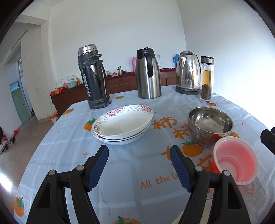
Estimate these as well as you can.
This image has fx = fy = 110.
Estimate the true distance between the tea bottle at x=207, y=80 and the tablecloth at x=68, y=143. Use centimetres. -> About 60.5 cm.
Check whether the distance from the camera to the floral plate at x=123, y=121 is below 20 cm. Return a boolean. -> False
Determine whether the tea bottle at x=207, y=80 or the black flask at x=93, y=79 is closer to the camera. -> The tea bottle.
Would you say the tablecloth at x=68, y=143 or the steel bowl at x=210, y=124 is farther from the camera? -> The tablecloth.
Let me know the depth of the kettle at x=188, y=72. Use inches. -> About 19.6 in.
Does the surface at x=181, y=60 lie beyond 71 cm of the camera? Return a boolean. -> False
